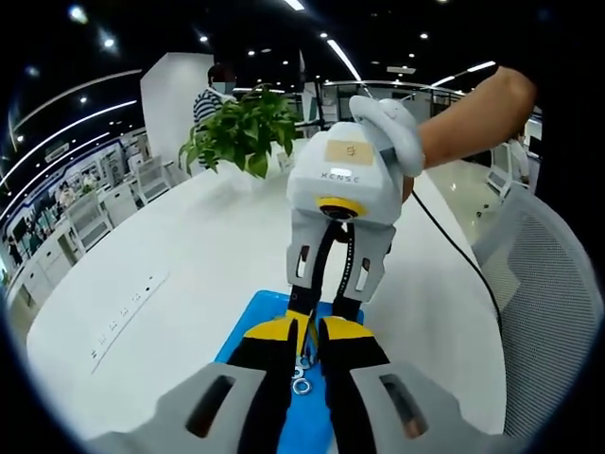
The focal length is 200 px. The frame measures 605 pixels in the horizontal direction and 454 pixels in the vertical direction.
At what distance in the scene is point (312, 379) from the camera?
166 millimetres

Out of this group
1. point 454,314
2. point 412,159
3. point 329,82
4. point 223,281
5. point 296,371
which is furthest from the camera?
point 329,82

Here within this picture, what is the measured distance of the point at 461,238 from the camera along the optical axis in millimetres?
323

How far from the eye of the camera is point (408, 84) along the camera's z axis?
421.9cm

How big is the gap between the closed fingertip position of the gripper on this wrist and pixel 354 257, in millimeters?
60

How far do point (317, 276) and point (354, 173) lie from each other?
0.10m

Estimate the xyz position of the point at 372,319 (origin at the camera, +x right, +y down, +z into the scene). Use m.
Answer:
(0.084, 0.116, 0.225)

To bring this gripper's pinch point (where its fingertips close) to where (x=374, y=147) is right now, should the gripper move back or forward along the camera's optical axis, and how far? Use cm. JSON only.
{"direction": "back", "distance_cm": 1.9}

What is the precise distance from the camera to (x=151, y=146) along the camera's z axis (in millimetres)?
2417

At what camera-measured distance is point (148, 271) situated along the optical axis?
1.090 feet

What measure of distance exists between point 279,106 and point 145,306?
1.997 feet

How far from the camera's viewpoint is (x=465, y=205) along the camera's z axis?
2029mm

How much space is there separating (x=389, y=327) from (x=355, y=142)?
0.708ft

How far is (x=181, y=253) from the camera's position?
1.258 feet

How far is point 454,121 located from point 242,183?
2.195 feet

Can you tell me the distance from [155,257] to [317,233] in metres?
0.43

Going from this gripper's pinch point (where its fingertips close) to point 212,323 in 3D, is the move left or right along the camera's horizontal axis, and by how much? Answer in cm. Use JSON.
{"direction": "left", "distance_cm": 13.7}

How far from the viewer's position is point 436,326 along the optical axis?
0.632ft

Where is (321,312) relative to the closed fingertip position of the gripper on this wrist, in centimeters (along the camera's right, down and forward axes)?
(1.2, 3.1, 8.3)

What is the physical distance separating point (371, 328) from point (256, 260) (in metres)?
0.23

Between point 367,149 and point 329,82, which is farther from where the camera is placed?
point 329,82

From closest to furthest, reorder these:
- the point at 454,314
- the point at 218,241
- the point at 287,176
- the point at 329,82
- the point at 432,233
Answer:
the point at 454,314 < the point at 432,233 < the point at 218,241 < the point at 287,176 < the point at 329,82

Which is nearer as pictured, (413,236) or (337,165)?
(337,165)

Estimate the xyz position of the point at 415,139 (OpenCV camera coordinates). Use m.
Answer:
(0.058, -0.047, 0.088)

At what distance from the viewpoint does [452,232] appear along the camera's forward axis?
34.6 cm

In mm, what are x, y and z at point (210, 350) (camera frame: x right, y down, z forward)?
(-123, 156, 198)
